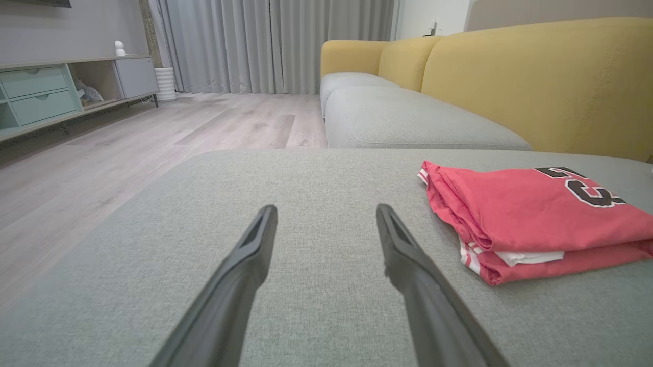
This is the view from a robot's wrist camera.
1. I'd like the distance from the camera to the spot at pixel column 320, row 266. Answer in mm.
about 220mm
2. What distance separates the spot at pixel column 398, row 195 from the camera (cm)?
about 31.3cm
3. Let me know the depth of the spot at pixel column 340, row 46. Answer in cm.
about 248.5cm
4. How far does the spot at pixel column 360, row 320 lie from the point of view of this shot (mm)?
about 182mm
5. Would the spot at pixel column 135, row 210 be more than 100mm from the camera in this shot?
yes
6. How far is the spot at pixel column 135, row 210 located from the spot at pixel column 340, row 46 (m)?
about 2.678m
